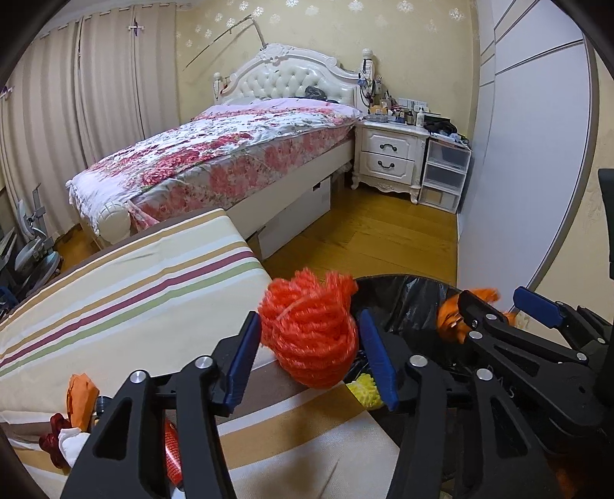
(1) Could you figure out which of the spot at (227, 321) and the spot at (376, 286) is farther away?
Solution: the spot at (376, 286)
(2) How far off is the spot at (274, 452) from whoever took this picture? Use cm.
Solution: around 10.1 centimetres
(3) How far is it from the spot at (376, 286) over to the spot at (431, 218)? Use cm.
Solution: around 141.3 centimetres
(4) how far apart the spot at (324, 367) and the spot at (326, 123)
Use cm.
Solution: around 132.9 centimetres
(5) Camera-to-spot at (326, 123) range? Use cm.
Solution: around 116.0 centimetres
